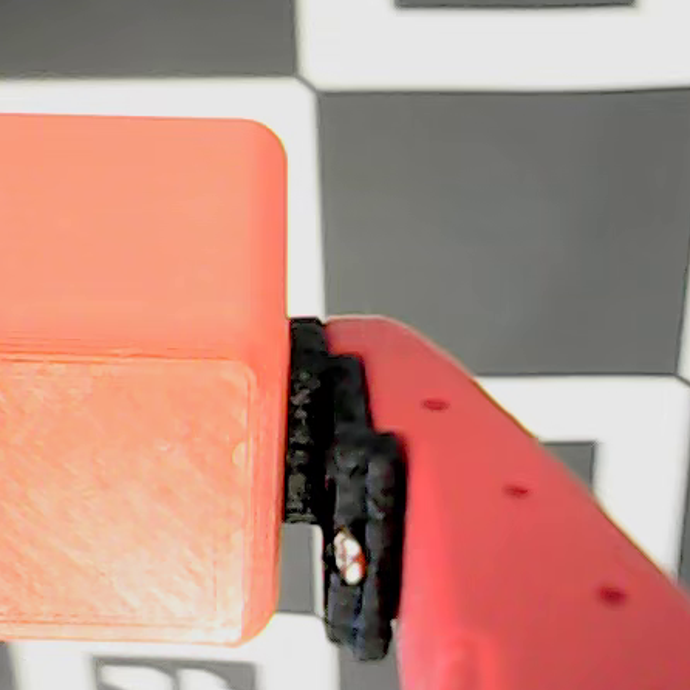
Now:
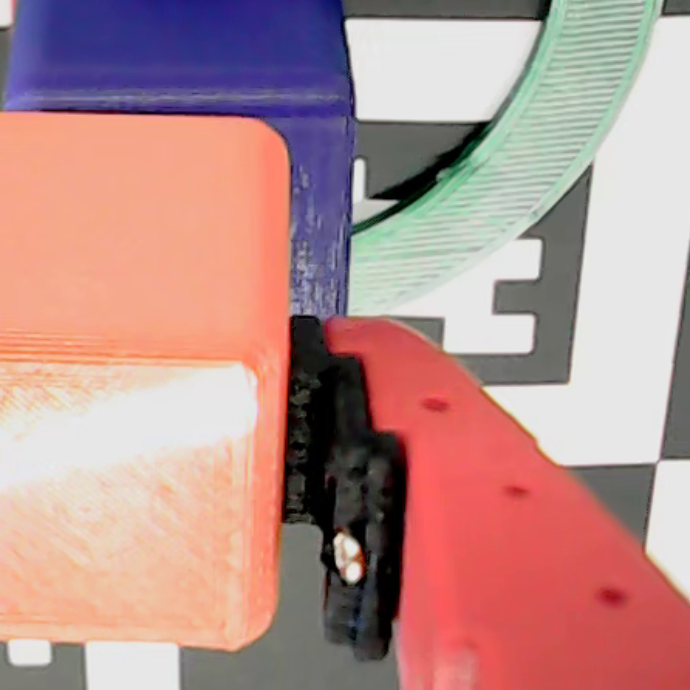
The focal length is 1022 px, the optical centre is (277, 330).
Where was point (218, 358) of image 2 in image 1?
moved
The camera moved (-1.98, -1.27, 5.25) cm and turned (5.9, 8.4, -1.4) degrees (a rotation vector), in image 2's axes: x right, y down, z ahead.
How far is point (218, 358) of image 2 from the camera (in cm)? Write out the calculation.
Match in image 1: it moved, so can't triangulate
Depth by eye ≈ 10.5 cm
